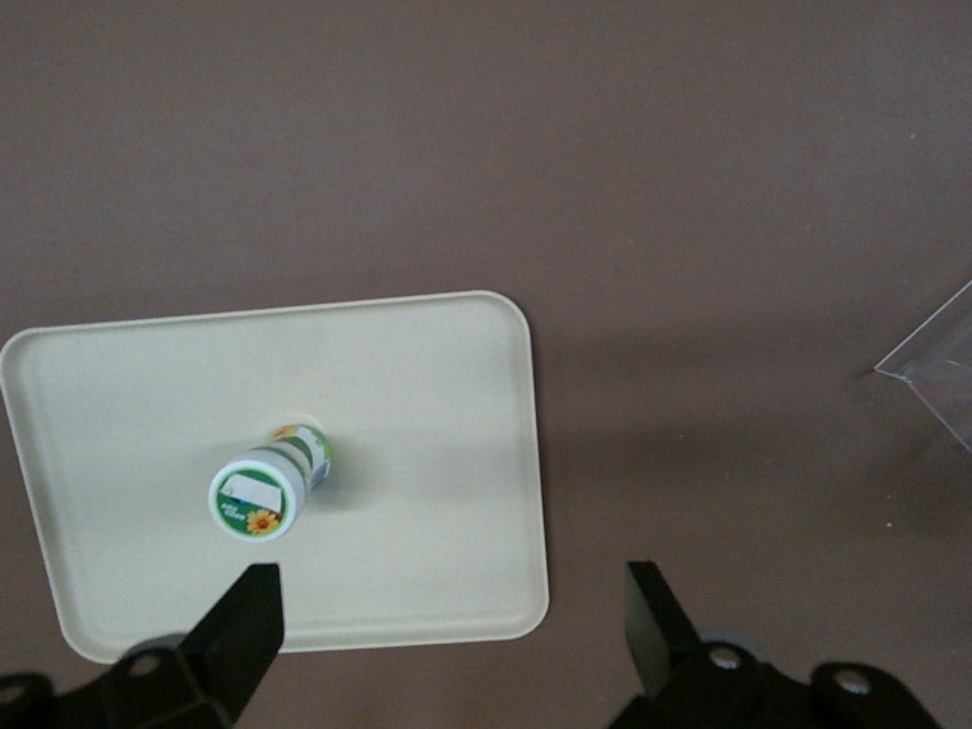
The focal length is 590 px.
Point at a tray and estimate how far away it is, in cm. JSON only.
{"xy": [427, 381], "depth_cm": 42.3}
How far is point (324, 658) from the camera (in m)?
0.469
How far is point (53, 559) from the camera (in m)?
0.452
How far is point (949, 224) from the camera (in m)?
0.398
